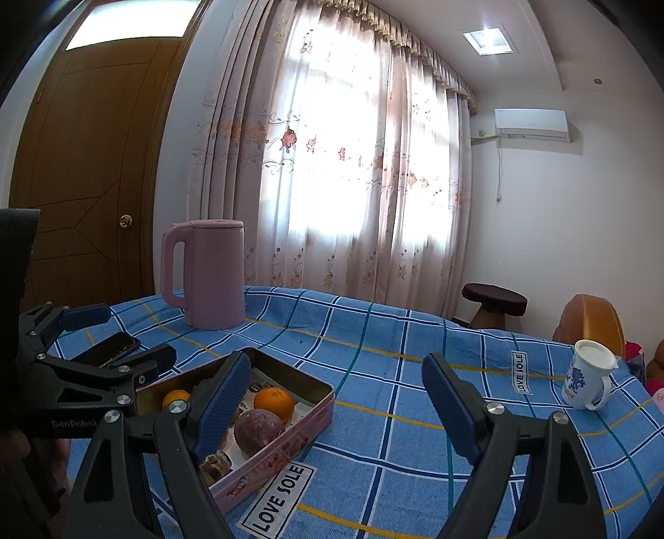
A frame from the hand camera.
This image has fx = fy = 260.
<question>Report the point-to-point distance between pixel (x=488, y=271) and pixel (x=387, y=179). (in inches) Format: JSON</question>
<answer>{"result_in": 59.7}</answer>
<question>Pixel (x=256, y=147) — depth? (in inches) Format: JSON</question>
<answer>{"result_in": 39.2}</answer>
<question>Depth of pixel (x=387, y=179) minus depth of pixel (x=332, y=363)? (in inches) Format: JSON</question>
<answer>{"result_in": 42.4}</answer>
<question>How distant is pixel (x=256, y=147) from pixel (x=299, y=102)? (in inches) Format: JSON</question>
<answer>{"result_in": 13.9}</answer>
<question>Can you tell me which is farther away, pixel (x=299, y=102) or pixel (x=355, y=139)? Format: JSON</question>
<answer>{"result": "pixel (x=355, y=139)"}</answer>
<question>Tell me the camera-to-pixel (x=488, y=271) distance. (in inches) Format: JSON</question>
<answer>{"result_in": 87.8}</answer>
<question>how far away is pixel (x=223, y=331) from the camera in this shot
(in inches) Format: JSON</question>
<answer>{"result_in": 18.3}</answer>
